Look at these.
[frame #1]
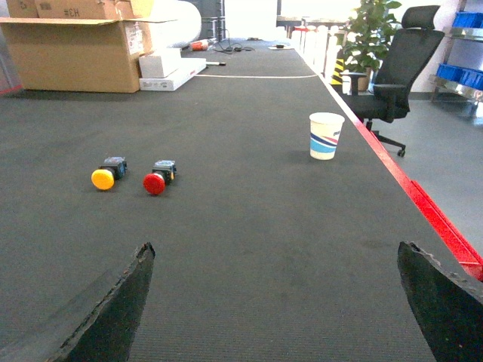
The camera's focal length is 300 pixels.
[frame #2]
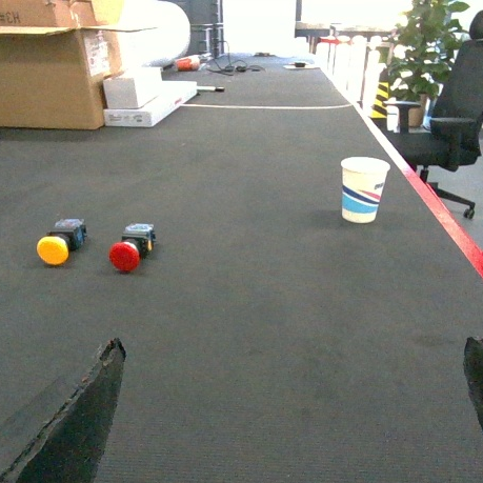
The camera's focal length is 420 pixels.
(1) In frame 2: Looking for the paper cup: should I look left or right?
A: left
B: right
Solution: B
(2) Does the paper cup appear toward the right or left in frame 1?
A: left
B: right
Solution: B
